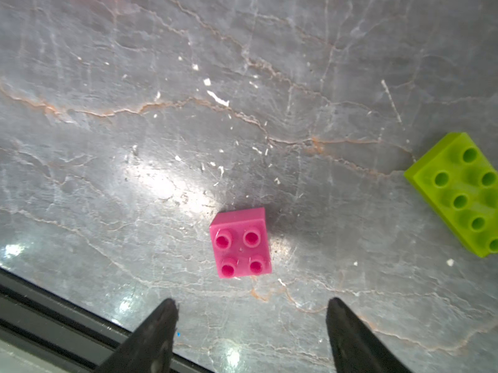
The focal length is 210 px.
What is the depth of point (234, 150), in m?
0.125
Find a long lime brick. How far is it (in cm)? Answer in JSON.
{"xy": [469, 193], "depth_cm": 11.0}
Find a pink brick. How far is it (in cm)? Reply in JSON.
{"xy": [240, 242], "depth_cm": 11.7}
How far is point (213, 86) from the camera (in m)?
0.118
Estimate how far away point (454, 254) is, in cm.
13.0
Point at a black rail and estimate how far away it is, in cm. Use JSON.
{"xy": [25, 310], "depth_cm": 15.9}
